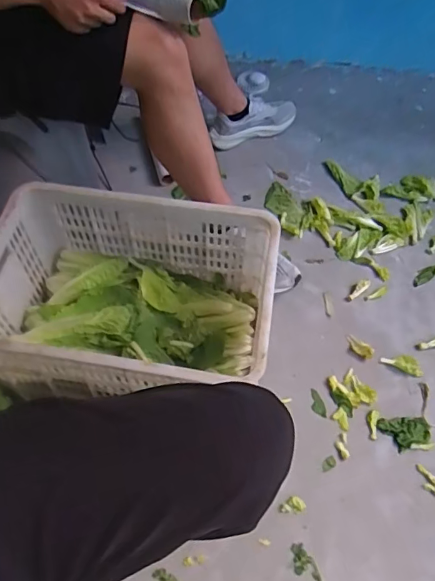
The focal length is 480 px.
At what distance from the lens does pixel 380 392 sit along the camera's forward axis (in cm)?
104.7

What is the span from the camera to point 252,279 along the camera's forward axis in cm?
111.1

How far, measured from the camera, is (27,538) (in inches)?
15.60

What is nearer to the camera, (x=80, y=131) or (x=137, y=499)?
(x=137, y=499)

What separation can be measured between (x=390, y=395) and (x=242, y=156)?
0.783 metres

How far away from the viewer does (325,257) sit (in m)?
1.229

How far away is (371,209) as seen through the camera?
129.3cm

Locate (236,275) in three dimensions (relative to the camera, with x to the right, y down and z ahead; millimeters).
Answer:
(43, -33, 1102)

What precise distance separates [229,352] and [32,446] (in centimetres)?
62.8

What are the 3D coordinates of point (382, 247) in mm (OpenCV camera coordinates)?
(423, -109, 1241)

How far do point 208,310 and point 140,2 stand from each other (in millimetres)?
574

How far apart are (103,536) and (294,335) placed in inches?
29.74

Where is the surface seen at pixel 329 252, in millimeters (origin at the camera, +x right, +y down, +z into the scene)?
(285, -96, 1233)

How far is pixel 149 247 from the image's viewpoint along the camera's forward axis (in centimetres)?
105.3

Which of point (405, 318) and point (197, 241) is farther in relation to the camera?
point (405, 318)

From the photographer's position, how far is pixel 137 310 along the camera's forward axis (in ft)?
3.200

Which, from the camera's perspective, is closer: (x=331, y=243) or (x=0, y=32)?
(x=0, y=32)

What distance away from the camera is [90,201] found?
959 millimetres

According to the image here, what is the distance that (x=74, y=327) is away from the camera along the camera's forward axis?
0.955 m

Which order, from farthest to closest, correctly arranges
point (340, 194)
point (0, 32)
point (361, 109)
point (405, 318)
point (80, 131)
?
1. point (361, 109)
2. point (340, 194)
3. point (405, 318)
4. point (80, 131)
5. point (0, 32)

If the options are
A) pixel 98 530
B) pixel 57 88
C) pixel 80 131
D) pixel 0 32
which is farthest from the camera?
pixel 80 131

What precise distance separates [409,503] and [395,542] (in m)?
0.079

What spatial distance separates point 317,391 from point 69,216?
64.2 cm
